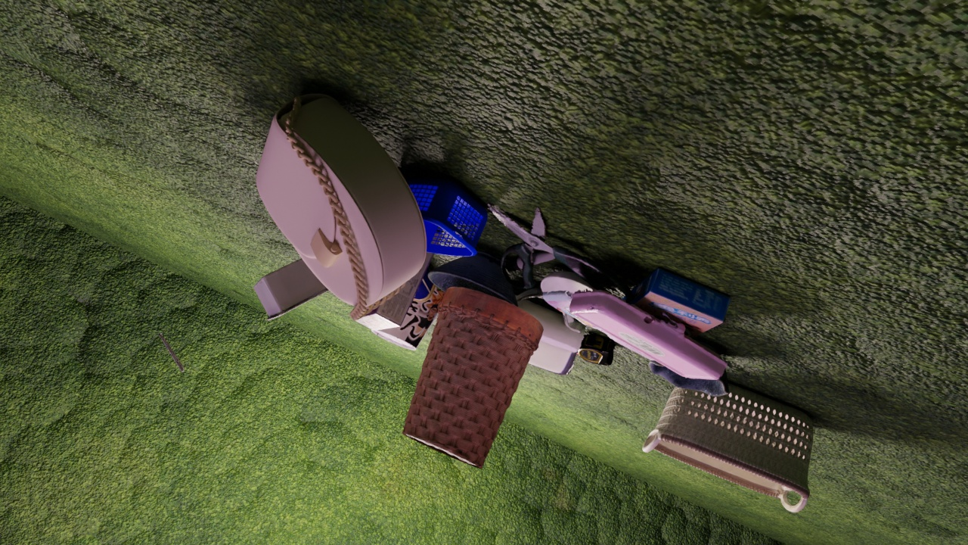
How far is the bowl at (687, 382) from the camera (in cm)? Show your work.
Edges: (649, 369), (727, 386)
Real size: about 11.0 cm
Apparent size = sqrt((727 - 649)^2 + (386 - 369)^2) = 80 px
Focal length: about 690 px
Depth = focal length * real size / apparent size = 690 * 11.0 / 80 = 94.9 cm
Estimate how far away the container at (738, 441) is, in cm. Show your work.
Edges: (651, 431), (809, 496)
Real size: about 27.2 cm
Apparent size = sqrt((809 - 651)^2 + (496 - 431)^2) = 171 px
Depth = focal length * real size / apparent size = 690 * 27.2 / 171 = 109.8 cm
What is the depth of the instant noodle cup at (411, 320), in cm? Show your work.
Edges: (441, 290), (392, 343)
Real size: about 12.8 cm
Apparent size = sqrt((441 - 392)^2 + (343 - 290)^2) = 72 px
Depth = focal length * real size / apparent size = 690 * 12.8 / 72 = 122.7 cm
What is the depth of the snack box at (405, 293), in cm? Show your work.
Edges: (359, 322), (432, 254)
Real size: about 14.4 cm
Apparent size = sqrt((432 - 359)^2 + (322 - 254)^2) = 100 px
Depth = focal length * real size / apparent size = 690 * 14.4 / 100 = 99.4 cm
